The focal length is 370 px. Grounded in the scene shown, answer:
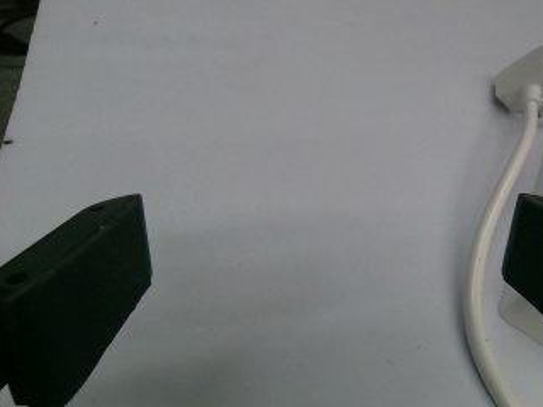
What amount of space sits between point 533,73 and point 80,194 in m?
0.259

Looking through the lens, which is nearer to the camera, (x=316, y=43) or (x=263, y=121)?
(x=263, y=121)

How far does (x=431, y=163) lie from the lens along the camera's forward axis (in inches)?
7.79

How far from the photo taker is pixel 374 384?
130mm

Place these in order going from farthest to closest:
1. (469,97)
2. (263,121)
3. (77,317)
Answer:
(469,97)
(263,121)
(77,317)

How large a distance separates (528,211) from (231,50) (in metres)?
0.195

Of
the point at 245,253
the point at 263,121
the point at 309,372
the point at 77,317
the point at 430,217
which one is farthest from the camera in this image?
the point at 263,121

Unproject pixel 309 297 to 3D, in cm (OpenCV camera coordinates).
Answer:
(1.5, 3.8, 14.6)

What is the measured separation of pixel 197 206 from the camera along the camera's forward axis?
16.3 centimetres

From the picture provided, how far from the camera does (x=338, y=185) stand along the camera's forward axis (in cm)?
18.0

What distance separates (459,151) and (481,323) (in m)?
0.107

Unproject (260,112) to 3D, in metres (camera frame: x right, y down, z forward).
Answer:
(-0.006, -0.049, 0.201)

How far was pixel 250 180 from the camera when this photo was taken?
175 mm

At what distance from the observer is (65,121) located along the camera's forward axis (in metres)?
0.180

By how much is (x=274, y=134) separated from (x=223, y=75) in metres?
0.052

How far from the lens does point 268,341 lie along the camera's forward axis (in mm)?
135

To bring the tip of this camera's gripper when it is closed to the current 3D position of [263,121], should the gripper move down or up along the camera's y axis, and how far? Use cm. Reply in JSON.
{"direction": "up", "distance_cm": 4.6}

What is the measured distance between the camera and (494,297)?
15.5 cm

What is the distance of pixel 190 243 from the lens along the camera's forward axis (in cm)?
15.3

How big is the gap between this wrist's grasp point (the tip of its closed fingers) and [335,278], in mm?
51

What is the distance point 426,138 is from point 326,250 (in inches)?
4.01

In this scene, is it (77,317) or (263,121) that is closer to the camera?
(77,317)

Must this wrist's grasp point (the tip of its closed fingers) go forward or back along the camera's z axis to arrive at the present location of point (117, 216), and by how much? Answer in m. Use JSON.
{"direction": "back", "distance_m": 0.030}

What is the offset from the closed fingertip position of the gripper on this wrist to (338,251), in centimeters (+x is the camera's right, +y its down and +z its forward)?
(1.0, 1.9, 4.9)

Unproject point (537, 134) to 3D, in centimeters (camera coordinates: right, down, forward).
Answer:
(17.5, -4.5, 22.7)

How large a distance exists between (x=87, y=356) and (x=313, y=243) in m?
0.104

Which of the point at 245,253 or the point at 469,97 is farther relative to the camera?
the point at 469,97
